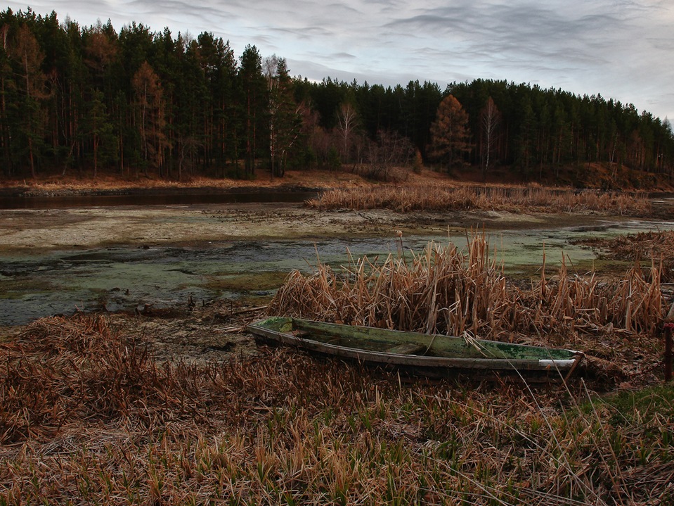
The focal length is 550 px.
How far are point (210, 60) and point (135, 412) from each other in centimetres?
5653

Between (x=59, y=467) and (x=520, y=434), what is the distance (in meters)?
3.03

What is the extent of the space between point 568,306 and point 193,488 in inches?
211

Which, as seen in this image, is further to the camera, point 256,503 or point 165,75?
point 165,75

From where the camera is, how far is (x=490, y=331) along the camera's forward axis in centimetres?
629

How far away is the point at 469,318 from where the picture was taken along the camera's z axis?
254 inches

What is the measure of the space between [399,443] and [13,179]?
48.3 m

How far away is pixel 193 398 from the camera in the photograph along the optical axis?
474cm

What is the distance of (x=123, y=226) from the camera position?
62.8 ft

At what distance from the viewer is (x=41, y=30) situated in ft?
173

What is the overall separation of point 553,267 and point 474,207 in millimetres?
14621

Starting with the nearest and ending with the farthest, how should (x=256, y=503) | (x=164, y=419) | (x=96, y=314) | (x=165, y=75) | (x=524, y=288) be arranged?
(x=256, y=503) → (x=164, y=419) → (x=96, y=314) → (x=524, y=288) → (x=165, y=75)

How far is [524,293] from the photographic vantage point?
7.56 m

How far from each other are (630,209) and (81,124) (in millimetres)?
41339

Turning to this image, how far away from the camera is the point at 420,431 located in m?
4.02

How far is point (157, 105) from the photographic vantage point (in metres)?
48.5

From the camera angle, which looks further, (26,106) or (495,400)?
(26,106)

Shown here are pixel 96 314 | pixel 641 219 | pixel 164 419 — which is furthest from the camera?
pixel 641 219

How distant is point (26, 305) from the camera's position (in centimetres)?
889

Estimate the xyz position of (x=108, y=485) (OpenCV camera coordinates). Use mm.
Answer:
(-1368, 1394, 3294)

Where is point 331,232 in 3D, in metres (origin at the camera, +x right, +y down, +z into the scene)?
(-0.19, -0.71, 18.98)

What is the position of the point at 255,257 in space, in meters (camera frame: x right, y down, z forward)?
(-2.05, 0.11, 13.78)

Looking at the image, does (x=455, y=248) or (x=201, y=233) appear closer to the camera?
(x=455, y=248)
